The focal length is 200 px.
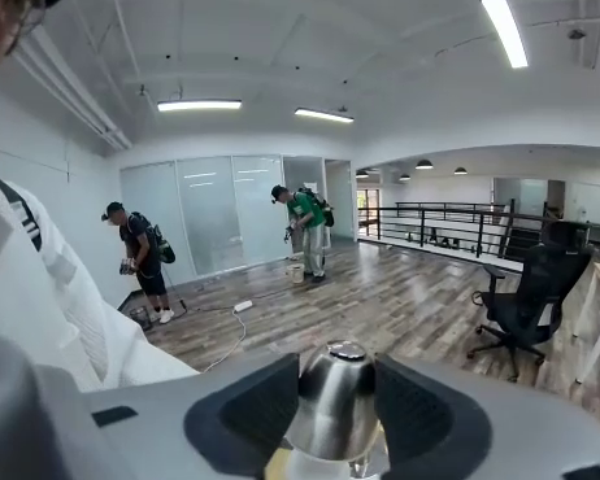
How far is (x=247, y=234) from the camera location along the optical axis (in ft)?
14.040

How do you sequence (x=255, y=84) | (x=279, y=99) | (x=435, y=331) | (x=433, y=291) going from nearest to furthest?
(x=435, y=331)
(x=433, y=291)
(x=255, y=84)
(x=279, y=99)

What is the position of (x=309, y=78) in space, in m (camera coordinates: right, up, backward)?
(0.072, 3.138, -3.292)

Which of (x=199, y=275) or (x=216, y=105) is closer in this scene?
(x=216, y=105)

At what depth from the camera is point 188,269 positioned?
374.8 cm

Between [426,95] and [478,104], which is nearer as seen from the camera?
[478,104]

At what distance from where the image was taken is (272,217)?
4.530 meters

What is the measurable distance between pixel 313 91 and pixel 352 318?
4.394 m

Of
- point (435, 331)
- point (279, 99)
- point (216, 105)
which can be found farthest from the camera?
point (279, 99)

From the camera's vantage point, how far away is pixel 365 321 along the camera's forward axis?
71.48 inches

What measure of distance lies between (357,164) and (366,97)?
180.2 cm

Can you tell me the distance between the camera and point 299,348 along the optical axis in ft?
5.207

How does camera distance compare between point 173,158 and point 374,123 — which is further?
point 374,123

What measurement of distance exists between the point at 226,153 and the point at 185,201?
4.134ft

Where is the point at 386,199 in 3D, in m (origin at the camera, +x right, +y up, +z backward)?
(2.482, 1.243, -5.339)

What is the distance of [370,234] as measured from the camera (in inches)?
211.84

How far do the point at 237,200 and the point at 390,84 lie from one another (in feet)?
12.970

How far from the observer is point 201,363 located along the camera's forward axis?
1.485m

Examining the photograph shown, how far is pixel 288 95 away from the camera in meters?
3.815

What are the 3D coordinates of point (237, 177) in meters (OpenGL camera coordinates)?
(-1.336, 1.323, -4.087)

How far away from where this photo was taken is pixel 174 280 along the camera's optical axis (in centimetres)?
361.4

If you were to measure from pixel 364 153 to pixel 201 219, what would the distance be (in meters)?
4.228

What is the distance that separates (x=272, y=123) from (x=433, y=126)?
3408mm
